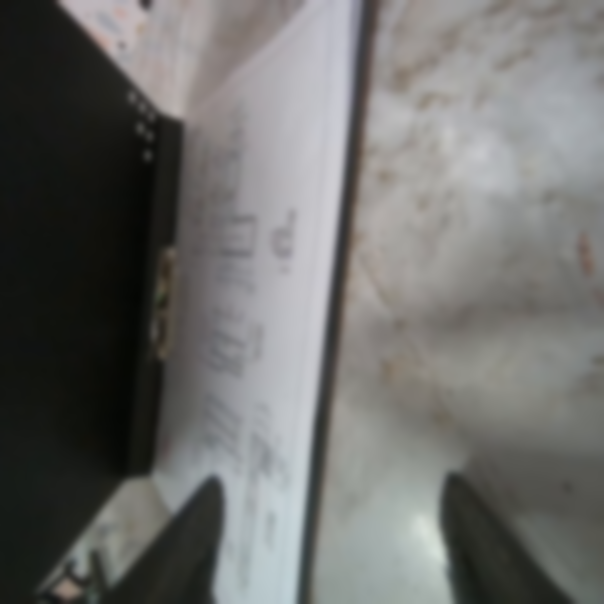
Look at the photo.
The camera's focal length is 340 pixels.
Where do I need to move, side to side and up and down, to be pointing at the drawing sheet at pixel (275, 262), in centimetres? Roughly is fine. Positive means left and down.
(3, -3)
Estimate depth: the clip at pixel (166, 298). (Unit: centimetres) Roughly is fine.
29
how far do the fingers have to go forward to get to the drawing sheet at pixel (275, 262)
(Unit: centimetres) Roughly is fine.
10
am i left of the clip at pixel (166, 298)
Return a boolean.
False
